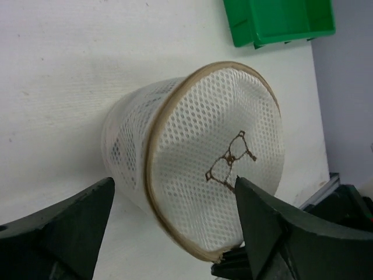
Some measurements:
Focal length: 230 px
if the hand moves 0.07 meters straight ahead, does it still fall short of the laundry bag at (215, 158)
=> nope
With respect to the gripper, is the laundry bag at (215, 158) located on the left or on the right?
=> right
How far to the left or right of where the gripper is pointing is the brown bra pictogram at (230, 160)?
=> 0.04 meters right
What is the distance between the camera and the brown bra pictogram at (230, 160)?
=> 0.21 meters
